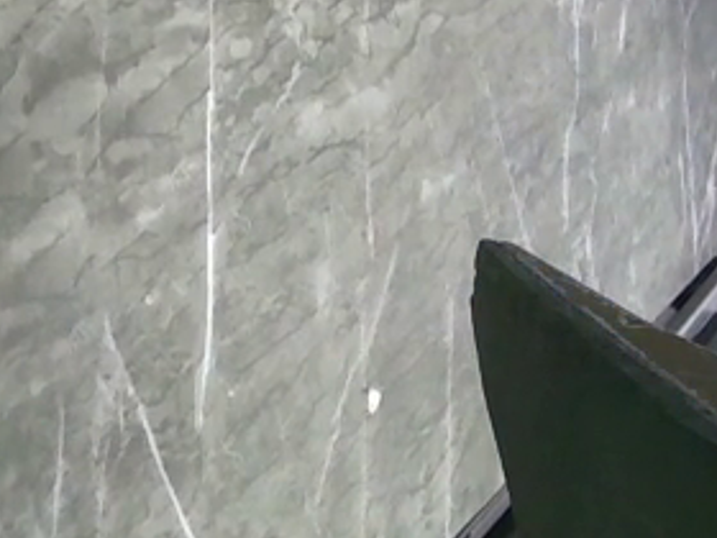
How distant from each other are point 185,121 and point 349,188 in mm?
77

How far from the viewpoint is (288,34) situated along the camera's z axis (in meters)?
0.321

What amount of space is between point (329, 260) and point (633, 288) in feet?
0.757

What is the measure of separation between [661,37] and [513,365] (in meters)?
0.452

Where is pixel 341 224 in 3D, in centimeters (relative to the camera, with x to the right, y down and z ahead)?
(-0.6, -1.6, 34.6)

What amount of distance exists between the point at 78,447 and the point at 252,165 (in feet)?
0.329

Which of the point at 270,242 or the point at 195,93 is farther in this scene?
the point at 270,242

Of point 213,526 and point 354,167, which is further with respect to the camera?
point 354,167

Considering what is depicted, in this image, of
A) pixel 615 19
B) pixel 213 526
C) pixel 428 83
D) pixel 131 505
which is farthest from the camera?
pixel 615 19

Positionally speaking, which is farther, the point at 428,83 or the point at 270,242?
the point at 428,83

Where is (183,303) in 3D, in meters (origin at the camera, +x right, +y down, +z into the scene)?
(-0.051, 0.010, 0.293)

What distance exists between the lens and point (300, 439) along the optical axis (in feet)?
1.099

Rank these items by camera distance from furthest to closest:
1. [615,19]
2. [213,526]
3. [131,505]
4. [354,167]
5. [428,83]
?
[615,19]
[428,83]
[354,167]
[213,526]
[131,505]

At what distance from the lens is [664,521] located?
92 millimetres

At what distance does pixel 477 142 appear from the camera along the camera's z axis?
1.343 ft

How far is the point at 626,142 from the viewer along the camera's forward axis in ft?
1.678

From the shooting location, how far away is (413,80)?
37.4cm

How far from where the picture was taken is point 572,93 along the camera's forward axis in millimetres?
469

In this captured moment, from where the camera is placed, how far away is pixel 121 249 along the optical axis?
0.898 ft

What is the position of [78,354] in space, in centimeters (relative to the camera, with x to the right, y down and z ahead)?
(-7.5, 2.3, 26.4)

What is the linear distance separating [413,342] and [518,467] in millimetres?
248

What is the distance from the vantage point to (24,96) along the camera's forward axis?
246 millimetres

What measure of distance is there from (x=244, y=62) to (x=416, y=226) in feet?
0.340
